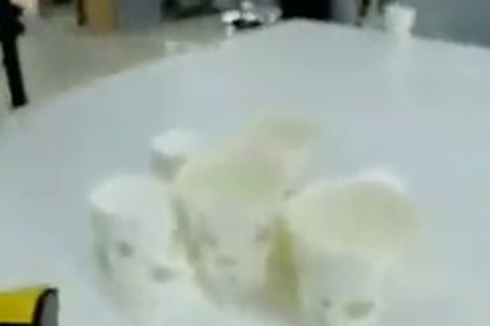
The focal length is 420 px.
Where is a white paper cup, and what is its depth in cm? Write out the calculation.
Location: (349, 225)
Edge pixels: (294, 268), (411, 250)
Apparent size = √((411 - 294)² + (268 - 250)²) = 118 px
Real size ≈ 6.4 cm
Distance = focal length · real size / apparent size = 420 · 6.4 / 118 = 22.8 cm
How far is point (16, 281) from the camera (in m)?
0.25
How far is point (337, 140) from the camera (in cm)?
50.0
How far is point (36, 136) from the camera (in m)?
0.49
